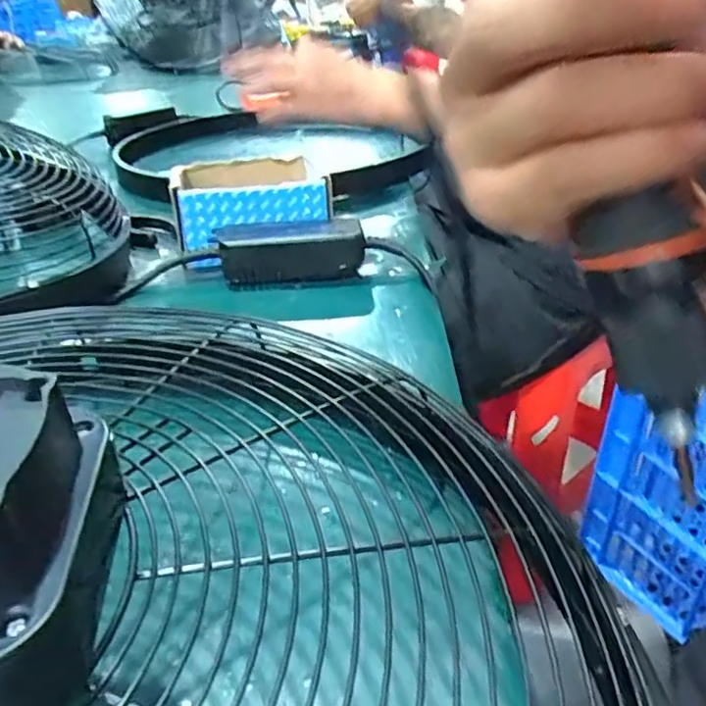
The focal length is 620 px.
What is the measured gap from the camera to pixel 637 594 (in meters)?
0.717

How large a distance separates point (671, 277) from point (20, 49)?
2029 mm

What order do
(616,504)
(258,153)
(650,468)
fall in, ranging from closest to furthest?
(650,468) < (616,504) < (258,153)

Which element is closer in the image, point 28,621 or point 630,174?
point 28,621

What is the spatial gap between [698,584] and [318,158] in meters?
0.805

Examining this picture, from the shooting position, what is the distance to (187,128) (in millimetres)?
998

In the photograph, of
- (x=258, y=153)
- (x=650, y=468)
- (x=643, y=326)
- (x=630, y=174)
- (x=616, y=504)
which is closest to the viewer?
(x=630, y=174)

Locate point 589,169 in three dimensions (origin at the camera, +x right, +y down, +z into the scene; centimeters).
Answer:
(6.7, -5.2, 17.7)

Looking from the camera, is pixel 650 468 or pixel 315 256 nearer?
pixel 315 256

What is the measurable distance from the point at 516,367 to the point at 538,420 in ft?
0.357

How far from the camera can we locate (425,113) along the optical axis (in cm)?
83.5

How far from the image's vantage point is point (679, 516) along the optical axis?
634mm

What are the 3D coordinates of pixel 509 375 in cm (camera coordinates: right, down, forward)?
(22.8, 3.2, 90.3)

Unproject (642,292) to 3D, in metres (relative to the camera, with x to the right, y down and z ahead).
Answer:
(0.092, -0.019, 0.197)

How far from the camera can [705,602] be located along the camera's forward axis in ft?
2.180

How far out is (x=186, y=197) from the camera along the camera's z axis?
0.516 metres

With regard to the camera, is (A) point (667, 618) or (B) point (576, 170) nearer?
(B) point (576, 170)

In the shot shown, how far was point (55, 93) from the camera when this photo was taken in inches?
59.00

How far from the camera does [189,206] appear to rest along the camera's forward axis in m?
0.519

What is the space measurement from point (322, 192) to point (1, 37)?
1.649 meters

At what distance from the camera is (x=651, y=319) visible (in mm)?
200

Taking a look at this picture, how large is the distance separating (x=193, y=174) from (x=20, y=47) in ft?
5.076

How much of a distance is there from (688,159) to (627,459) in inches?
21.93
